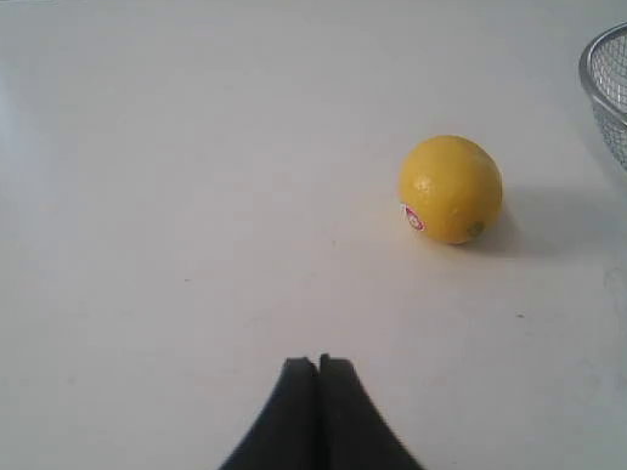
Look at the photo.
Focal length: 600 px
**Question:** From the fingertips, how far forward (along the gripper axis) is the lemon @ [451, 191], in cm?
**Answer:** 20 cm

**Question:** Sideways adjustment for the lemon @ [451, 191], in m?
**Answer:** 0.07 m to the right

